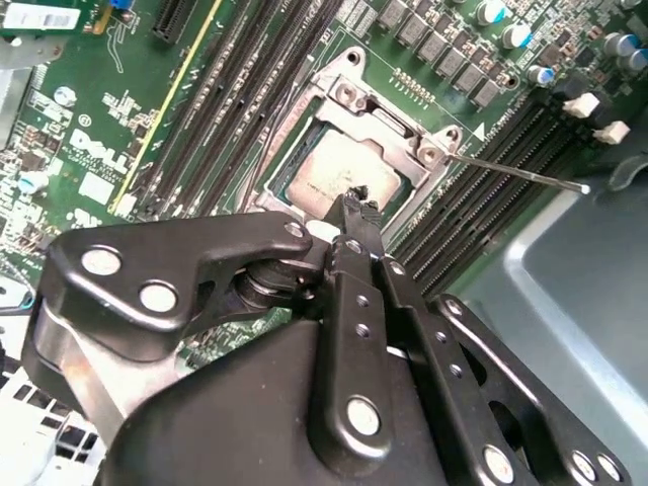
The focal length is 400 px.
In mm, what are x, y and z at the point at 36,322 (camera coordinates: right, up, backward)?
(-52, -15, -72)

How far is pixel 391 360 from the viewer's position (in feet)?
0.301

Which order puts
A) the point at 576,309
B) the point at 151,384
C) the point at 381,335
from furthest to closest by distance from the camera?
the point at 576,309 → the point at 381,335 → the point at 151,384

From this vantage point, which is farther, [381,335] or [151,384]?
[381,335]

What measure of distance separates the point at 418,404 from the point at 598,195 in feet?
0.516

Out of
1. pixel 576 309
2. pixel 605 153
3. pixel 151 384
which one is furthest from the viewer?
pixel 605 153

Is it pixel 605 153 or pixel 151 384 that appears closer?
pixel 151 384

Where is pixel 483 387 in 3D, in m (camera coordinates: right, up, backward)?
(0.042, -0.038, -0.104)

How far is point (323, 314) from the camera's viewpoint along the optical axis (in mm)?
96

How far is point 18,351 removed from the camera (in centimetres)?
24.6

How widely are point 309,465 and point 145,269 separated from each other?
0.044 m

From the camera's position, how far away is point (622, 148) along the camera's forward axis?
0.584 ft

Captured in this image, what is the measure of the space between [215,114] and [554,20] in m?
0.145

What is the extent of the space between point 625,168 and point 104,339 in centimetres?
20.2

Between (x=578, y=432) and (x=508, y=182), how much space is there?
128 mm

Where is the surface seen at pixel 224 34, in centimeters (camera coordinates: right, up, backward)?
(-3.9, 8.2, -15.9)

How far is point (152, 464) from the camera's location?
0.161 feet

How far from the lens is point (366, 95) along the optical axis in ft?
0.553

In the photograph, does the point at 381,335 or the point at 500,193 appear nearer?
the point at 381,335

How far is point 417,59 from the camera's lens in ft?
0.547

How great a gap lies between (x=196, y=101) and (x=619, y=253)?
0.185 m

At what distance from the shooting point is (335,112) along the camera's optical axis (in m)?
0.169

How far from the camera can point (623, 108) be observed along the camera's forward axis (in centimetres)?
17.8
